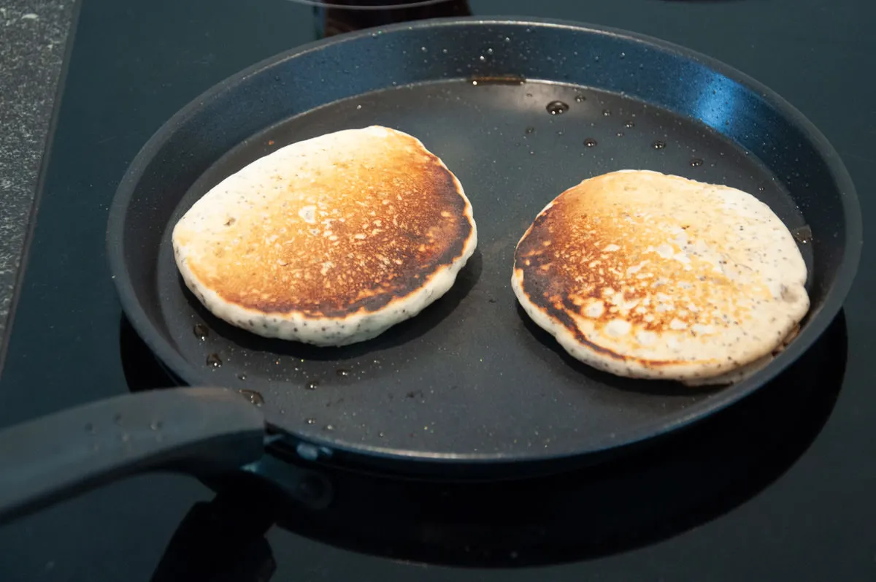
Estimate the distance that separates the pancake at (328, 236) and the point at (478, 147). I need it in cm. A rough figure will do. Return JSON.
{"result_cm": 9}
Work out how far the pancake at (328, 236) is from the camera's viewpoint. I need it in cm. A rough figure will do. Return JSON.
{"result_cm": 44}
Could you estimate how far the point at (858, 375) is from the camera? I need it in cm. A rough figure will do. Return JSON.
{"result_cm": 42}
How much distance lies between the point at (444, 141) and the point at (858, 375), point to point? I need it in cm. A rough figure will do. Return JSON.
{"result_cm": 18}
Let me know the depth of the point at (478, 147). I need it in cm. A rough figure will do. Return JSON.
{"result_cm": 50}
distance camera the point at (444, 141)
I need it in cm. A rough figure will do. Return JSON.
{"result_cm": 50}
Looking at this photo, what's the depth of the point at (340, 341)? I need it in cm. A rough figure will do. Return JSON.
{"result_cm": 42}
